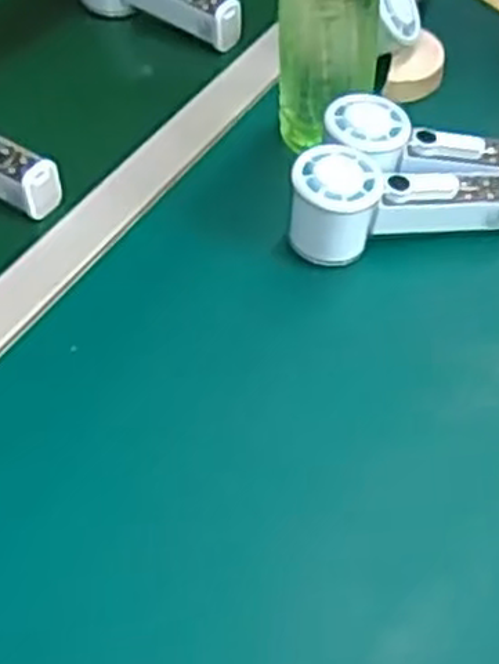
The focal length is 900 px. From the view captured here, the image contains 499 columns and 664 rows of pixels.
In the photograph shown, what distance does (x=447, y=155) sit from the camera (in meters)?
0.60

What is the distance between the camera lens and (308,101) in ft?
2.07

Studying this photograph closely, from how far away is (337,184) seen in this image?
567mm

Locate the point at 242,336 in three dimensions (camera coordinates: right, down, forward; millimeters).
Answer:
(-3, 3, 587)

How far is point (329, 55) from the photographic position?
603mm

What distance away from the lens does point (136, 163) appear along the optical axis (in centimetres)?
67.5

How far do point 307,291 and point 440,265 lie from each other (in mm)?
93

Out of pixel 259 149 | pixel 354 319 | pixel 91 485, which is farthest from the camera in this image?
pixel 259 149

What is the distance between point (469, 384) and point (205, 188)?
0.23 metres

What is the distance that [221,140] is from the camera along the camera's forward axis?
2.232 ft

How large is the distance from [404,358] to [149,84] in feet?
1.35

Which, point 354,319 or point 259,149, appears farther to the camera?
point 259,149

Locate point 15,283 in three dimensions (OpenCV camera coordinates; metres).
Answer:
(-0.147, -0.030, 0.604)

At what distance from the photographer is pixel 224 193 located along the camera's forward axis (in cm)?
64.6

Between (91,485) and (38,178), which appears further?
(38,178)

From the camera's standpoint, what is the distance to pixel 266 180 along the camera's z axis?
2.144 ft

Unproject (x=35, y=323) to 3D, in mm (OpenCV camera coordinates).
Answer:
(-131, -4, 583)

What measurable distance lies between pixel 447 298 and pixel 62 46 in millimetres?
431

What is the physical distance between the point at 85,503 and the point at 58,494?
15 mm

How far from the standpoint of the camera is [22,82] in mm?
824

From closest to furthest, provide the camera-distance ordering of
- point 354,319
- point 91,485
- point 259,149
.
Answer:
point 91,485 → point 354,319 → point 259,149

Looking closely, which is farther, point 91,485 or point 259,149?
point 259,149

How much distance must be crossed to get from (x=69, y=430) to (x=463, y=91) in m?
0.41
